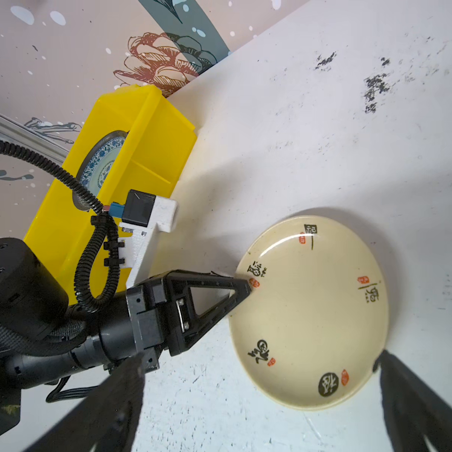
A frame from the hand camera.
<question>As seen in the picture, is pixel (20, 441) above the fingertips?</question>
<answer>No.</answer>
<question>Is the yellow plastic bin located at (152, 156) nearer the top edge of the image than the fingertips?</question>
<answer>Yes.</answer>
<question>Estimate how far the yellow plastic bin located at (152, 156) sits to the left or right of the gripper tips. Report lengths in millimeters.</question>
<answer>167 mm to the left, approximately.</answer>
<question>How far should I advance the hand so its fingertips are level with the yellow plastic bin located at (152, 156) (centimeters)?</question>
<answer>About 31.8 cm along the axis.</answer>
